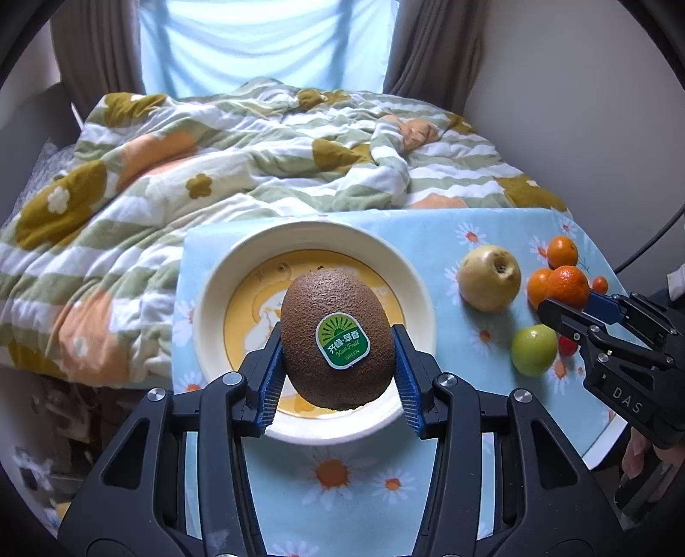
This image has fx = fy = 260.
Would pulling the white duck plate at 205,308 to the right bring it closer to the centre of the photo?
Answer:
Yes
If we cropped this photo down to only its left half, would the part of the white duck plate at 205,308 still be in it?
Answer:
Yes
